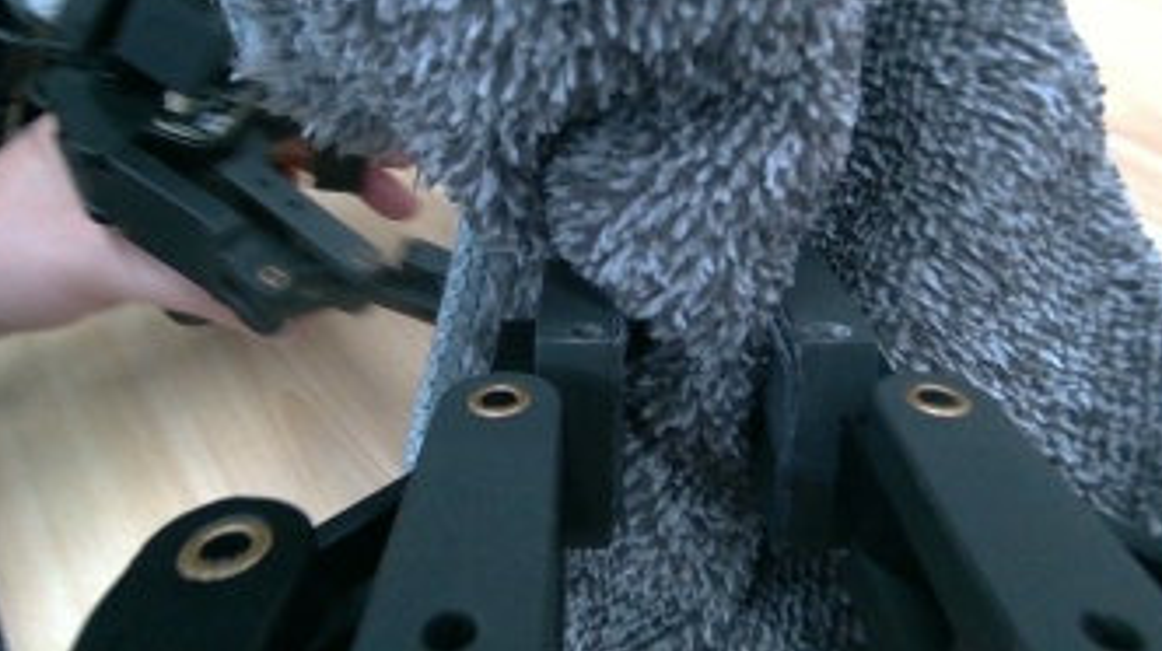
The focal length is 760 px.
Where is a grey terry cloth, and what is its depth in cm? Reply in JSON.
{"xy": [691, 26], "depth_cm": 7.1}
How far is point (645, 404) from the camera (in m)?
0.09
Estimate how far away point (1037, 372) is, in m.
0.11
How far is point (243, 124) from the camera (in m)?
0.20
